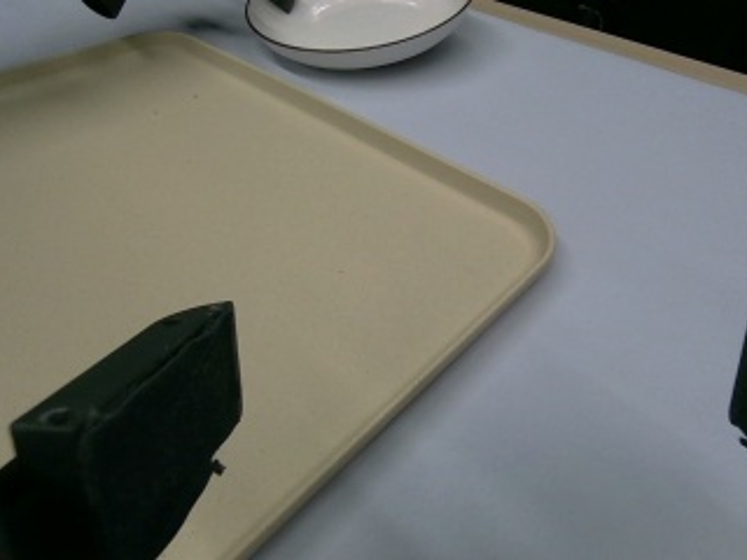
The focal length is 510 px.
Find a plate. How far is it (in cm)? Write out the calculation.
Pixel: (337, 33)
Endpoints: (257, 35), (449, 35)
Span in pixels = 449 - 257 = 192 px
Real span ≈ 14.9 cm
Depth = focal length × real span / span in pixels = 510 × 14.9 / 192 = 39.6 cm
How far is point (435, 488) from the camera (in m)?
0.17
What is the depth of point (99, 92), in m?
0.35
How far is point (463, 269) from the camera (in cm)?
23.9
